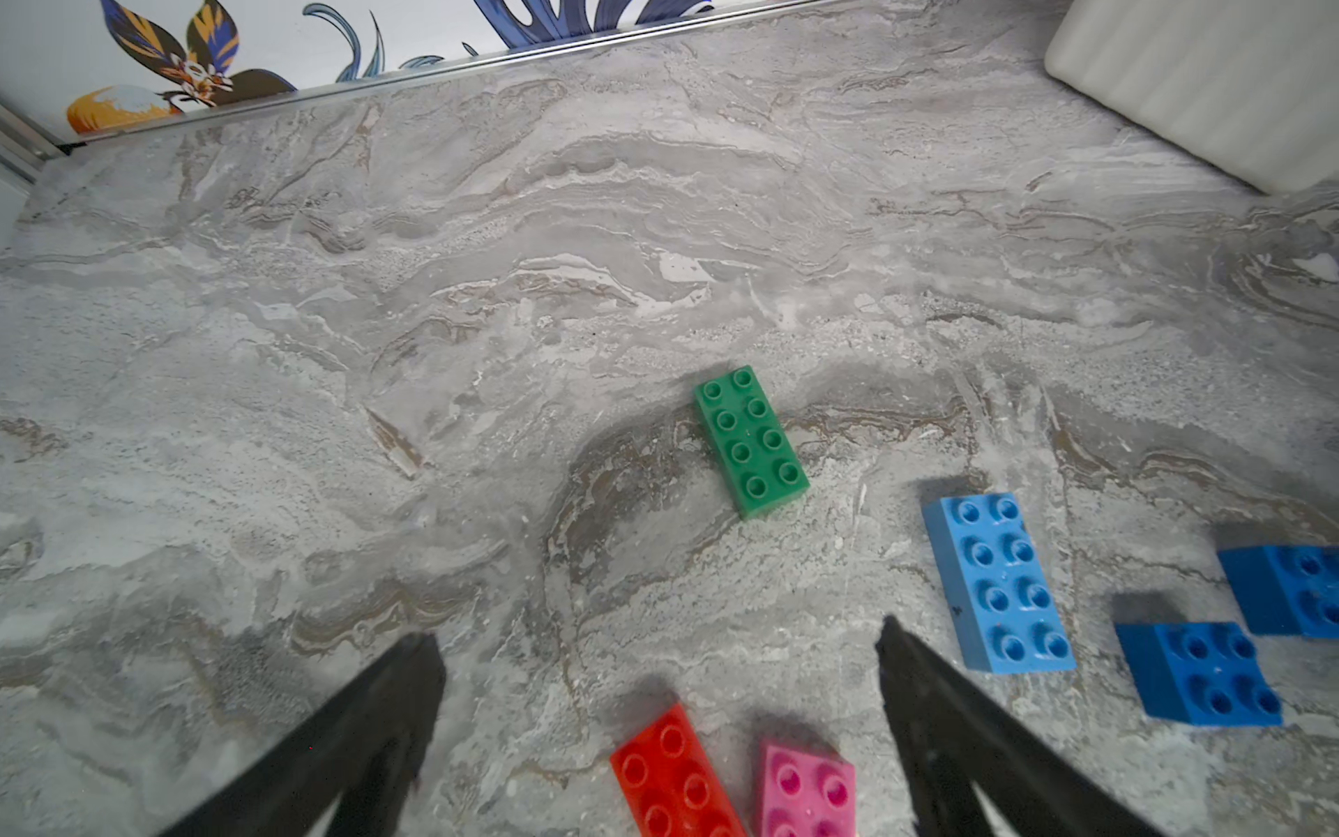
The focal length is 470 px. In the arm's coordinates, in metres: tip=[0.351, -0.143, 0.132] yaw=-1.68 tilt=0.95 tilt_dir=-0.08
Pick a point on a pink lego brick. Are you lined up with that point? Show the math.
Pink lego brick: at (806, 794)
Going straight down, the gripper lands at: (672, 658)
Gap right in the image ≈ 0.048 m
Gap up in the image ≈ -0.041 m
Image right, in the arm's axes = (cos(yaw), sin(yaw)) = (cos(-1.68), sin(-1.68)) = (-0.109, -0.994)
Image up, in the arm's axes = (-sin(yaw), cos(yaw)) = (0.994, -0.109)
Move = gap right * image right + gap up * image up = 0.048 * (-0.109, -0.994) + (-0.041) * (0.994, -0.109) = (-0.046, -0.043) m
Goal = tip + move = (0.351, -0.143) + (-0.046, -0.043) = (0.305, -0.186) m
Distance to move = sqrt((-0.046)^2 + (-0.043)^2) = 0.063 m
Lined up (within 0.02 m)? 0.063 >= 0.02, so no
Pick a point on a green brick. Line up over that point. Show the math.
Green brick: at (764, 475)
Going straight down, the gripper lands at: (672, 658)
Gap right in the image ≈ 0.044 m
Gap up in the image ≈ 0.069 m
Image right, in the arm's axes = (cos(yaw), sin(yaw)) = (cos(-1.68), sin(-1.68)) = (-0.109, -0.994)
Image up, in the arm's axes = (-sin(yaw), cos(yaw)) = (0.994, -0.109)
Move = gap right * image right + gap up * image up = 0.044 * (-0.109, -0.994) + 0.069 * (0.994, -0.109) = (0.064, -0.051) m
Goal = tip + move = (0.351, -0.143) + (0.064, -0.051) = (0.415, -0.194) m
Distance to move = sqrt(0.064^2 + (-0.051)^2) = 0.082 m
Lined up to begin with (within 0.02 m)? 0.082 >= 0.02, so no
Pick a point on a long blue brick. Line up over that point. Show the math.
Long blue brick: at (1001, 605)
Going straight down, the gripper lands at: (672, 658)
Gap right in the image ≈ 0.132 m
Gap up in the image ≈ 0.016 m
Image right, in the arm's axes = (cos(yaw), sin(yaw)) = (cos(-1.68), sin(-1.68)) = (-0.109, -0.994)
Image up, in the arm's axes = (-sin(yaw), cos(yaw)) = (0.994, -0.109)
Move = gap right * image right + gap up * image up = 0.132 * (-0.109, -0.994) + 0.016 * (0.994, -0.109) = (0.002, -0.133) m
Goal = tip + move = (0.351, -0.143) + (0.002, -0.133) = (0.353, -0.276) m
Distance to move = sqrt(0.002^2 + (-0.133)^2) = 0.133 m
Lined up to begin with (within 0.02 m)? 0.133 >= 0.02, so no
